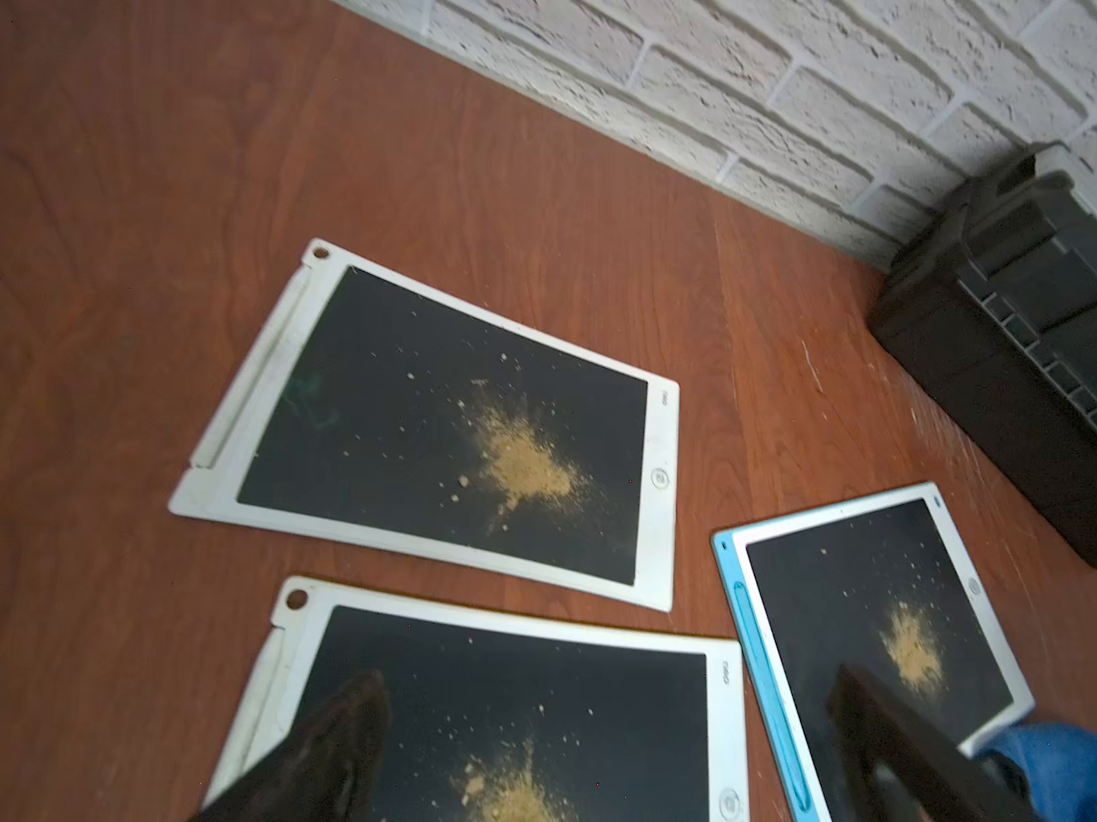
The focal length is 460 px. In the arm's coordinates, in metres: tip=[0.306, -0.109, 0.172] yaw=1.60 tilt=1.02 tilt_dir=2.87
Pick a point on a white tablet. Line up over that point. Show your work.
White tablet: pixel (505, 681)
Spot straight below the gripper: (468, 681)
Error right in the picture ≈ 0.017 m
Error up in the picture ≈ 0.000 m
Picture right, in the arm's axes = (cos(yaw), sin(yaw)) = (cos(1.60), sin(1.60)) = (-0.029, 1.000)
Picture up, in the arm's axes = (-sin(yaw), cos(yaw)) = (-1.000, -0.029)
Move = error right * picture right + error up * picture up = 0.017 * (-0.029, 1.000) + 0.000 * (-1.000, -0.029) = (0.000, 0.017) m
Goal = tip + move = (0.306, -0.109) + (0.000, 0.017) = (0.306, -0.092) m
Distance to move = sqrt(0.000^2 + 0.017^2) = 0.017 m
Lined up to begin with (within 0.02 m)? 0.017 < 0.02, so yes
